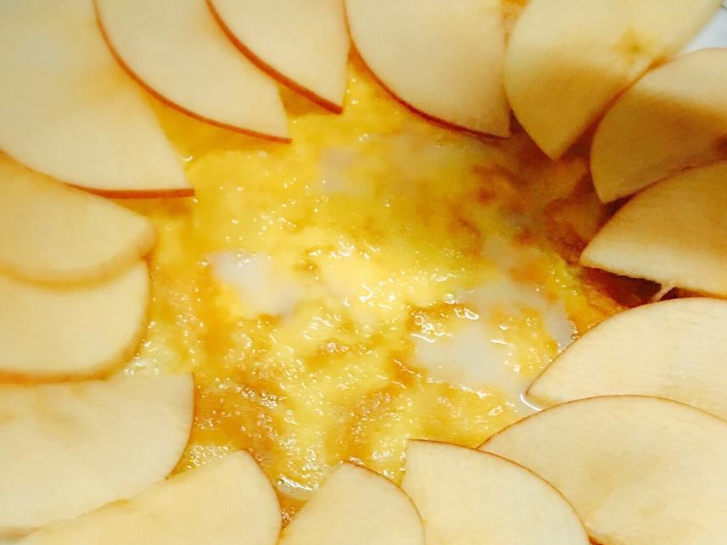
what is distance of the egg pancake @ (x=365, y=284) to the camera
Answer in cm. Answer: It's 35.2 centimetres away.
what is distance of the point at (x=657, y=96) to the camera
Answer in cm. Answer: It's 36.7 centimetres away.
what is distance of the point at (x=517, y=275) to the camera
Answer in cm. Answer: It's 35.7 centimetres away.
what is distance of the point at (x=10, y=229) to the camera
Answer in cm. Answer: It's 33.3 centimetres away.
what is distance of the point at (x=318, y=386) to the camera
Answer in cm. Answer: It's 33.9 centimetres away.
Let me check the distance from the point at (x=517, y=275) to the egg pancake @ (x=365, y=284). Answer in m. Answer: It comes to 0.038 metres.
